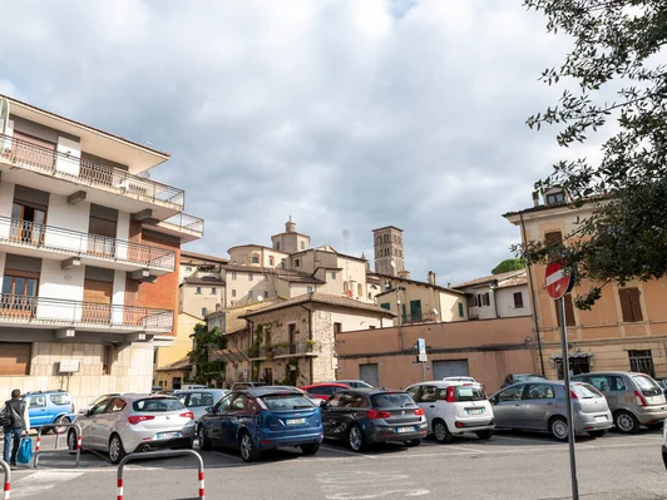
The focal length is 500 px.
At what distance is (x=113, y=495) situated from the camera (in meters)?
8.08

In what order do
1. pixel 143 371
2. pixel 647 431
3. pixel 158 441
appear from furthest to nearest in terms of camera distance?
1. pixel 143 371
2. pixel 647 431
3. pixel 158 441

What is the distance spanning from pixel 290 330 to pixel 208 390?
68.4 feet

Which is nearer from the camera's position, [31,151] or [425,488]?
[425,488]

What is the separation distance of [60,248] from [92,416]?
12.2 metres

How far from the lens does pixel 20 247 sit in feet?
68.2

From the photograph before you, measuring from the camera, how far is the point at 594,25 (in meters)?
7.11

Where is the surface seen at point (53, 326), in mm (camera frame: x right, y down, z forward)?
(-11984, 3273, 21142)

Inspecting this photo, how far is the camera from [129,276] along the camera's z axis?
25.5 metres

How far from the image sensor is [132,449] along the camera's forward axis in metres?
10.9

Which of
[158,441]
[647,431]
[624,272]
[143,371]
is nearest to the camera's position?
[624,272]

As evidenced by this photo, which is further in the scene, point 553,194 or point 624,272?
point 553,194

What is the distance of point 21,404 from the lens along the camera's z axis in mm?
10848

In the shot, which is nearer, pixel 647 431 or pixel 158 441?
pixel 158 441

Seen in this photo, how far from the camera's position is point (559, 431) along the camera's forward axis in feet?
41.9

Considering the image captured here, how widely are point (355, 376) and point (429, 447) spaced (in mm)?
21535

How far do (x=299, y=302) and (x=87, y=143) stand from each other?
17.5 m

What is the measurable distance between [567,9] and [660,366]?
2497 cm

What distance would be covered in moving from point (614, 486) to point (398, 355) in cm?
2360

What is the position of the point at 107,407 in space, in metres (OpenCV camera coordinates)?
(-5.58, 3.90, 12.21)

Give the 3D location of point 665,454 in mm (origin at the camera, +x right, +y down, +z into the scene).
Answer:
(4384, 2703, 6577)

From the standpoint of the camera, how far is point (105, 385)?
924 inches

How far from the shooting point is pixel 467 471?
9247mm
